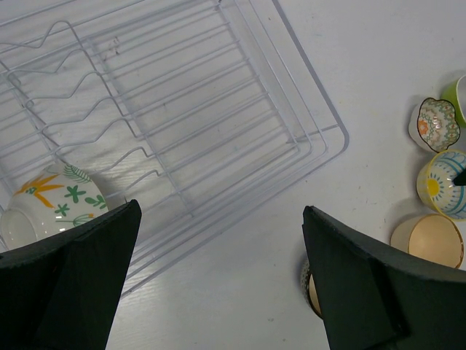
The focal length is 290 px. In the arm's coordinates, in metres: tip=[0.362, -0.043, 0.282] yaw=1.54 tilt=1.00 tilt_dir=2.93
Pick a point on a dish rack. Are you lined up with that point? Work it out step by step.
Dish rack: at (193, 107)
Spot straight below the gripper: (177, 205)
Gap right in the image ≈ 0.019 m
Gap up in the image ≈ 0.145 m
Image right, in the arm's axes = (cos(yaw), sin(yaw)) = (cos(1.54), sin(1.54)) = (0.031, 1.000)
Image up, in the arm's axes = (-sin(yaw), cos(yaw)) = (-1.000, 0.031)
Move = gap right · image right + gap up · image up = 0.019 · (0.031, 1.000) + 0.145 · (-1.000, 0.031) = (-0.144, 0.023) m
Goal = tip + move = (0.362, -0.043) + (-0.144, 0.023) = (0.218, -0.020) m
Length of the move = √((-0.144)² + 0.023²) = 0.146 m
Lined up (within 0.02 m)? 0.146 ≥ 0.02, so no
